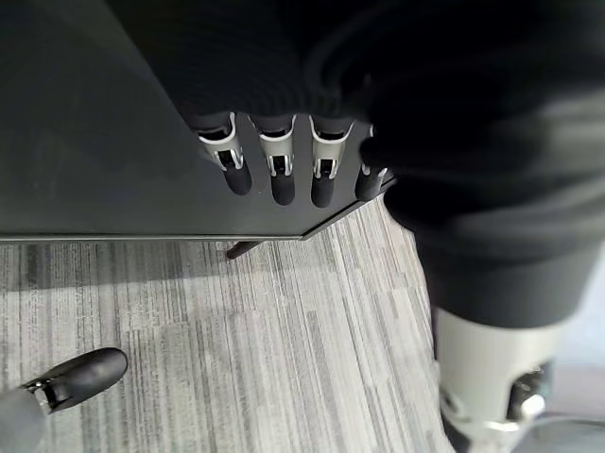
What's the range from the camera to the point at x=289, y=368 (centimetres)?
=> 68.5 centimetres
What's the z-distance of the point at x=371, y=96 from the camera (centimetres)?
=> 6.4 centimetres
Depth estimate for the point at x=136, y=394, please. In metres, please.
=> 0.512 metres
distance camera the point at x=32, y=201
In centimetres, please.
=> 25.4 centimetres
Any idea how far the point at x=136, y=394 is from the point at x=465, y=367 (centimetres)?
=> 59.1 centimetres
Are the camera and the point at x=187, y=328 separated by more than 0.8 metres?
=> no
